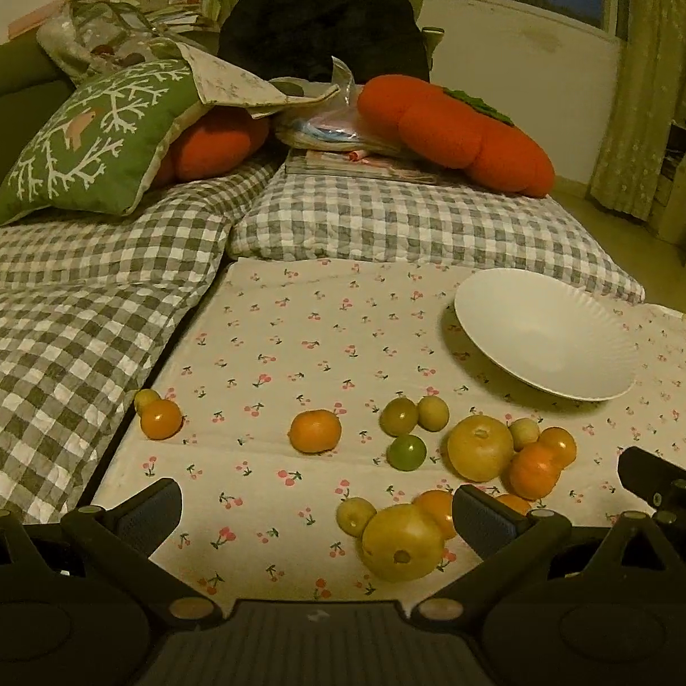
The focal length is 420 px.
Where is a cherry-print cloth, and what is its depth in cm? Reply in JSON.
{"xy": [340, 336], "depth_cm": 43.2}
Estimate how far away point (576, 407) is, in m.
0.358
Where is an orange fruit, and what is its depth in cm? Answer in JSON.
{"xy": [315, 431], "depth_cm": 31.3}
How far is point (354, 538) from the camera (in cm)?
27.9
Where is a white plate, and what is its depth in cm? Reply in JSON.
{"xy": [533, 324], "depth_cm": 43.6}
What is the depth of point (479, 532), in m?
0.113
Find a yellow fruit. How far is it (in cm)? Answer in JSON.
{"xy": [479, 444], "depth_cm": 29.2}
